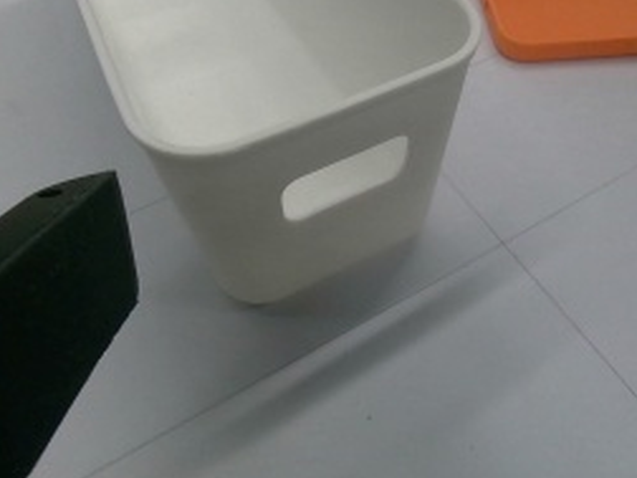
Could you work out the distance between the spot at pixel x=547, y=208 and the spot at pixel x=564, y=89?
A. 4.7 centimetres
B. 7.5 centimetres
B
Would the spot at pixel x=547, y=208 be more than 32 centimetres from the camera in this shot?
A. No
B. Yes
A
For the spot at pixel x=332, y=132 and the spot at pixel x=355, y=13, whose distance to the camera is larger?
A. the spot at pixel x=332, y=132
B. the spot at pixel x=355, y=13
B
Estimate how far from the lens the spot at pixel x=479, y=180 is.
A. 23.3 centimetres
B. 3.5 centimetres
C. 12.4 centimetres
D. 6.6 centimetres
A
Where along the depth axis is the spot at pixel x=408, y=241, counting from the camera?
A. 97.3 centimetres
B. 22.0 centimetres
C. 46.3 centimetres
B
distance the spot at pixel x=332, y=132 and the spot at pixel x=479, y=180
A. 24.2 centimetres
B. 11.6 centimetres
B
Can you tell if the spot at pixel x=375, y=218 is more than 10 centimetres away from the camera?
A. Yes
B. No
A
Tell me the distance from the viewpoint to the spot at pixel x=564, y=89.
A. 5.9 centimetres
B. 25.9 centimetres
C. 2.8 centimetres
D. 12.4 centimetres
B
